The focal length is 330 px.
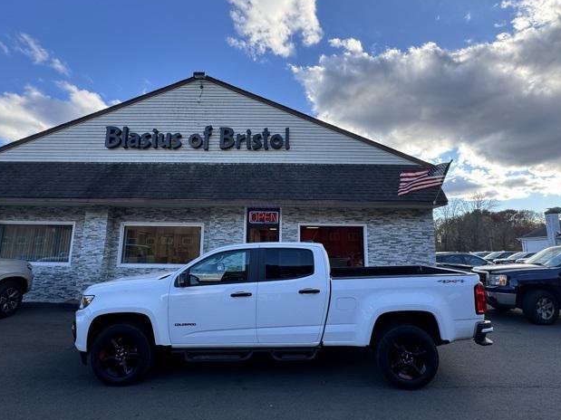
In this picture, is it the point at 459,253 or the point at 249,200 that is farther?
the point at 459,253

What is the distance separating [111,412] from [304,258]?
2.92 meters

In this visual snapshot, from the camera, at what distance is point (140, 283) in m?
4.69

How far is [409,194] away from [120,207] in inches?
360

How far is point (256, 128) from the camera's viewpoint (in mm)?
11776

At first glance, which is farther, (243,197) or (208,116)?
(208,116)

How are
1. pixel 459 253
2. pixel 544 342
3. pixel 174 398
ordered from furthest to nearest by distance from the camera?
pixel 459 253
pixel 544 342
pixel 174 398

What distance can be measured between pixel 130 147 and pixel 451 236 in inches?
2093

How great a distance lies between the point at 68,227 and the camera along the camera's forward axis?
1105 centimetres

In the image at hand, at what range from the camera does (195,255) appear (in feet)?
35.7

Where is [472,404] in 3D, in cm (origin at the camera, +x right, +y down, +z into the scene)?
(227, 229, 393)

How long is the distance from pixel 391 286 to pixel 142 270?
8600 millimetres

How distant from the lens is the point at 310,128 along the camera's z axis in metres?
11.7

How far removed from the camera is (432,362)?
170 inches

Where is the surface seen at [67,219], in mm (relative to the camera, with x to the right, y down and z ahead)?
(-7013, 308, 10977)

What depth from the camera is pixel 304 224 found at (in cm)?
1058

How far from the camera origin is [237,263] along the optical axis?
473cm

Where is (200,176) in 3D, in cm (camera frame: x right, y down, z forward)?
(-257, -107, 1073)

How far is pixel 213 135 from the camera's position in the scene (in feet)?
38.2

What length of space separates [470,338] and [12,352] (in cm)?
744

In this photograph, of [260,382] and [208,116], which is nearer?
[260,382]

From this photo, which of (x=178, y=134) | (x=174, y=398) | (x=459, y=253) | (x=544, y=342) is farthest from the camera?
(x=459, y=253)

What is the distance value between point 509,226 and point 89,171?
6687 centimetres
